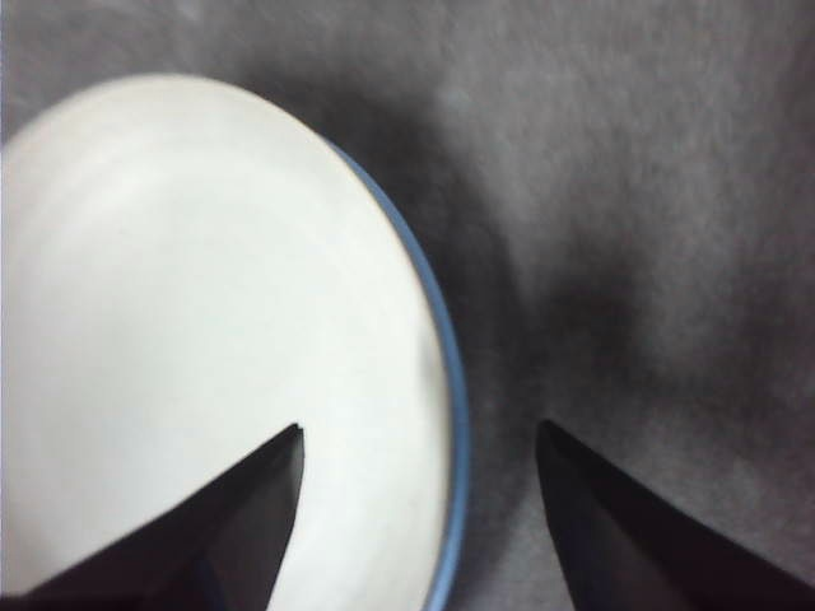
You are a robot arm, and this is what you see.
Is the white plate at (191, 331) on the gripper's right or left side? Left.
How far away along the pointing direction is the white plate at (191, 331) from the gripper fingertips? Report lengths in cm. Round it. 8 centimeters.
